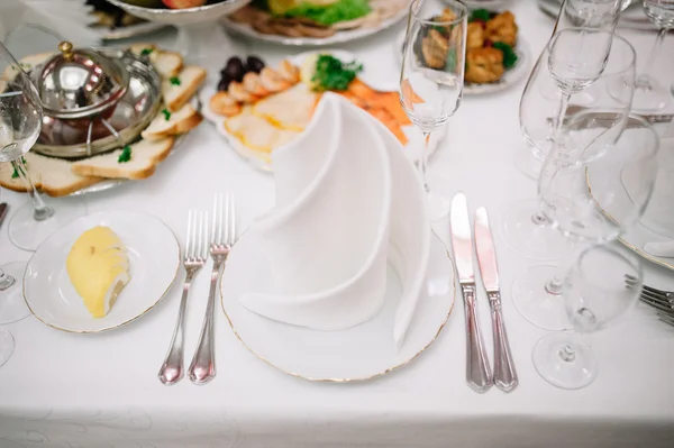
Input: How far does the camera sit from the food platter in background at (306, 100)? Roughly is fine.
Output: About 1.12 m
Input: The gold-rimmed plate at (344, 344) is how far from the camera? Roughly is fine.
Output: About 0.83 m
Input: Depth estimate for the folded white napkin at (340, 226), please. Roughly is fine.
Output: About 0.81 m
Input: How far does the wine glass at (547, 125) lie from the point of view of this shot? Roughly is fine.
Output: About 0.97 m
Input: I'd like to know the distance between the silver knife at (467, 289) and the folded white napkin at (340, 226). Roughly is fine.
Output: About 0.17 m
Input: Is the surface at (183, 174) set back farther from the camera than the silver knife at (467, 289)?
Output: Yes
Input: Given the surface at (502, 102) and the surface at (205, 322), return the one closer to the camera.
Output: The surface at (205, 322)
